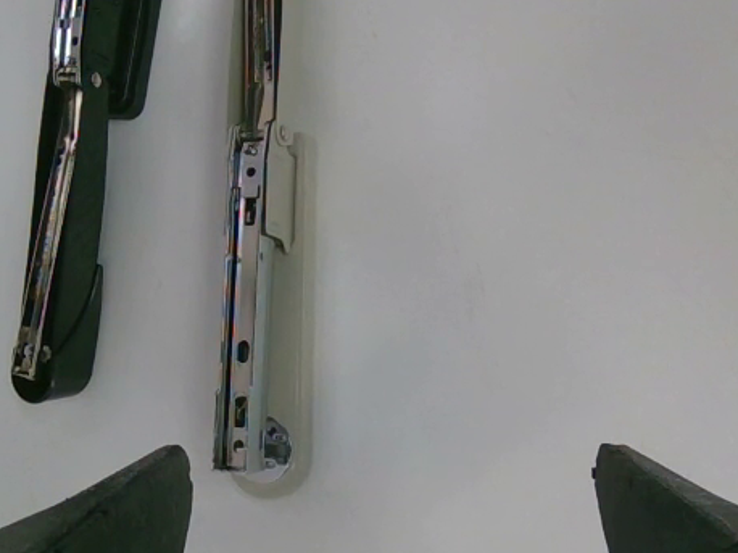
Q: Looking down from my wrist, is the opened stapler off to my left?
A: Yes.
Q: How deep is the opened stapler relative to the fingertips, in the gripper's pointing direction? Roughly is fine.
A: Still 12 cm.
